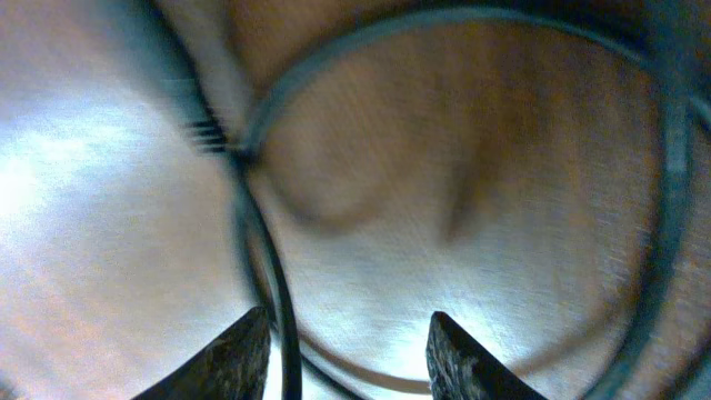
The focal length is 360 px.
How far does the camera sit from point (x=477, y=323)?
roughly 12.1 centimeters

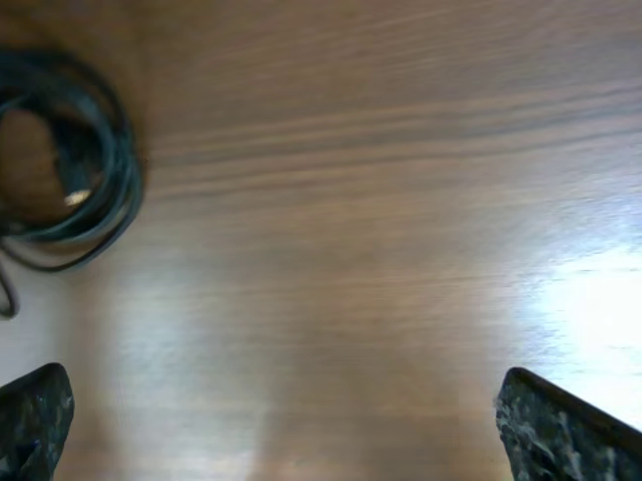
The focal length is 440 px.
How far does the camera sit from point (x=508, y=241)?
roughly 24.3 centimeters

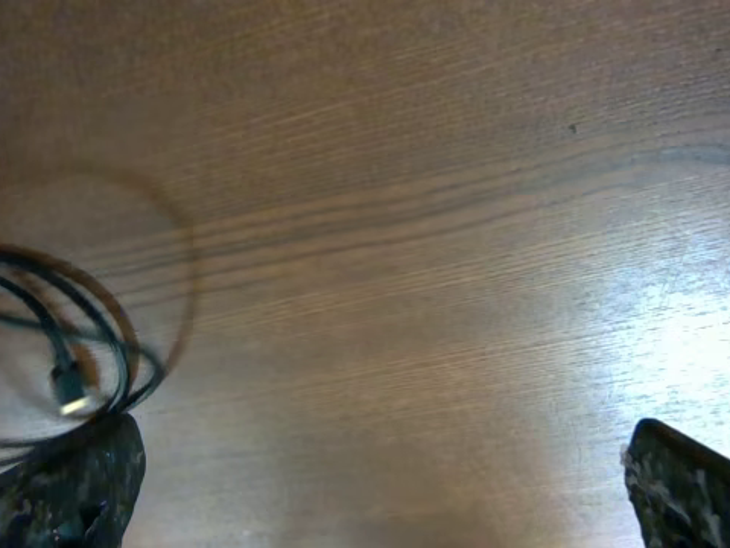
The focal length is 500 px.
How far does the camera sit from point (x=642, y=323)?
roughly 24.8 centimeters

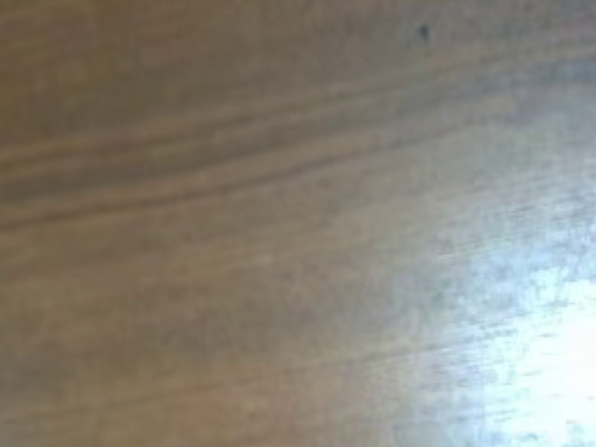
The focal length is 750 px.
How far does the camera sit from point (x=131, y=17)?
roughly 21.9 centimeters

